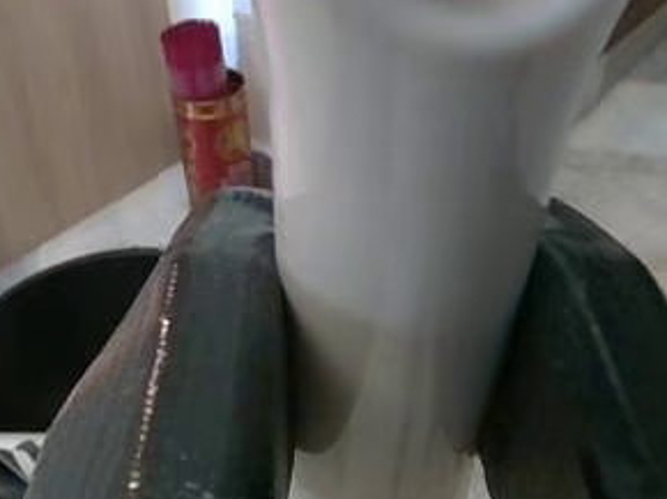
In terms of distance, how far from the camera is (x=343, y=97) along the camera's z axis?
0.202 feet

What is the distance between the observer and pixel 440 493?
98mm

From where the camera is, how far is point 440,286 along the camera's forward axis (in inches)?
2.80

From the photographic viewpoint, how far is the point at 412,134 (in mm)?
62

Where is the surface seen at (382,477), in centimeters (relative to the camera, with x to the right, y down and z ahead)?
(0.5, 2.1, 9.2)

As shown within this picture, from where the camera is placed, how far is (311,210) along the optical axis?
69mm

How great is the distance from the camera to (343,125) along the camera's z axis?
6.3 cm

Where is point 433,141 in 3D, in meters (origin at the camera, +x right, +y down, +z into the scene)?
(0.007, -0.007, 0.062)

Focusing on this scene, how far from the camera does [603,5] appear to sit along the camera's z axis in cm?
6.1

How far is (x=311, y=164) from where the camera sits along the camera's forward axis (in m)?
0.066

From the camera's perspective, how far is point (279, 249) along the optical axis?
76 mm
